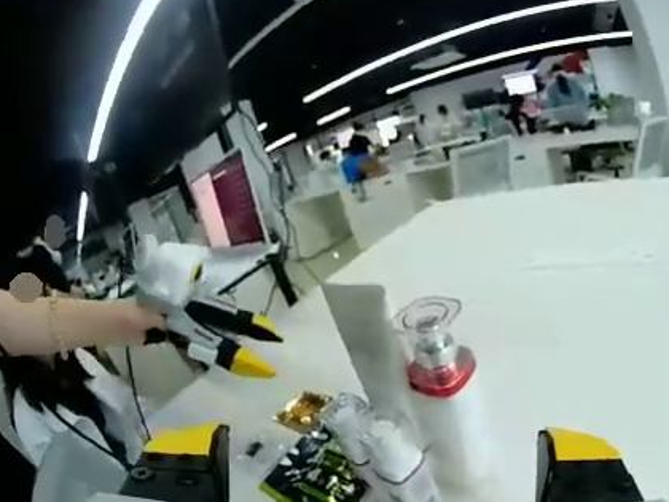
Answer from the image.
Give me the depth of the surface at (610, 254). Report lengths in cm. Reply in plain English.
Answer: In this image, the depth of the surface at (610, 254) is roughly 43.7 centimeters.
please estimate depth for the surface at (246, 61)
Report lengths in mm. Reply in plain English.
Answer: From the lens, the surface at (246, 61) is about 3759 millimeters away.
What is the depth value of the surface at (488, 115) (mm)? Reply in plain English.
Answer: Measured from the camera, the surface at (488, 115) is 4640 millimeters away.
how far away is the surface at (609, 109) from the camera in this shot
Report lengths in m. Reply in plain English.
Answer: In this image, the depth of the surface at (609, 109) is roughly 2.487 meters.
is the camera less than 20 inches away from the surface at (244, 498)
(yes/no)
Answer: Yes
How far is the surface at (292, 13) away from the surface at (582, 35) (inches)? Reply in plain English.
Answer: The 3D distance between the surface at (292, 13) and the surface at (582, 35) comes to 175.0 inches.
